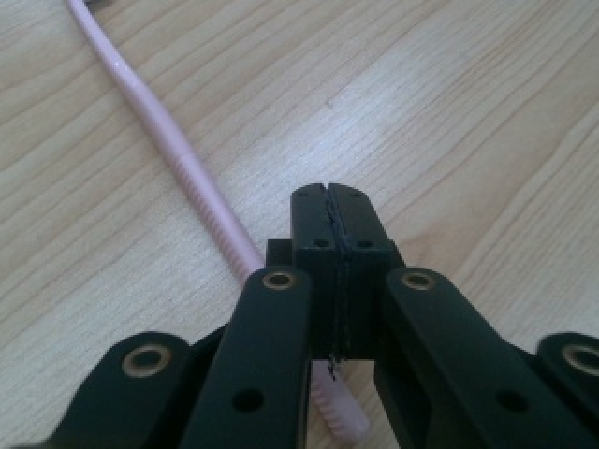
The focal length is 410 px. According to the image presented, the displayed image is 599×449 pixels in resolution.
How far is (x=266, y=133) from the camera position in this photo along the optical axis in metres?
0.13

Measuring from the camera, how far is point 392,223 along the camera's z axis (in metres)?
0.12

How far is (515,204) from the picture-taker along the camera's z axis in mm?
130

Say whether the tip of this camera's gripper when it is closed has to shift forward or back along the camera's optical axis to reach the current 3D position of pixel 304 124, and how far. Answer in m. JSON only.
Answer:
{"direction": "forward", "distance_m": 0.022}

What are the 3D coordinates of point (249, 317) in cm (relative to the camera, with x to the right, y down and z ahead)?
(-0.8, 1.5, 6.6)

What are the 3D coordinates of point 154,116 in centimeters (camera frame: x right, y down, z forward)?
(-4.6, -3.4, 12.8)

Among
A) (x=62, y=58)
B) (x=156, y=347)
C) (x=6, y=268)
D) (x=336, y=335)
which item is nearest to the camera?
(x=156, y=347)

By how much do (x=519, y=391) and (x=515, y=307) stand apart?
7.7cm

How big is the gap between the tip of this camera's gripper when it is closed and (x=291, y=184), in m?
0.02

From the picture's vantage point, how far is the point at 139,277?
0.373 ft

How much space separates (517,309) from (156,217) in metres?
0.11

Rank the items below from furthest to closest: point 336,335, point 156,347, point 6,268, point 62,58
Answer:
point 62,58 → point 6,268 → point 336,335 → point 156,347

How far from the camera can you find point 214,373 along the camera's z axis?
0.05 meters

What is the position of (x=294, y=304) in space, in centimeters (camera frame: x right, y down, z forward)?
(-0.1, 1.3, 6.9)

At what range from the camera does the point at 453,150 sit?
0.14 metres

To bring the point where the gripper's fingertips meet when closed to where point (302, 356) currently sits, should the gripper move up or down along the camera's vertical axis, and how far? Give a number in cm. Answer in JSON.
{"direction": "down", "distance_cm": 1.7}

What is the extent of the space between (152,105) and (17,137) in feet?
0.14

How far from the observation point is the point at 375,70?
0.471 feet

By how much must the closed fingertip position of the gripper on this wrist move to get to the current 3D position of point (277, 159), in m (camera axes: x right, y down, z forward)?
(-0.017, -0.022, 0.017)

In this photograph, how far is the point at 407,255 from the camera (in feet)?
0.40

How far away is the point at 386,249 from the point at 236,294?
5.0cm

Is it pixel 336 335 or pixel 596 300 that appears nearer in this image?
pixel 336 335

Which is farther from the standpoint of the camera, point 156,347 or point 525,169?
point 525,169

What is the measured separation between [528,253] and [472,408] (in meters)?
0.09

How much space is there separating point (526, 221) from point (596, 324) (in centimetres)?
3.6

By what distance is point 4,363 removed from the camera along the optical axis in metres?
0.10

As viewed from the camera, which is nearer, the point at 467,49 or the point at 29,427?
the point at 29,427
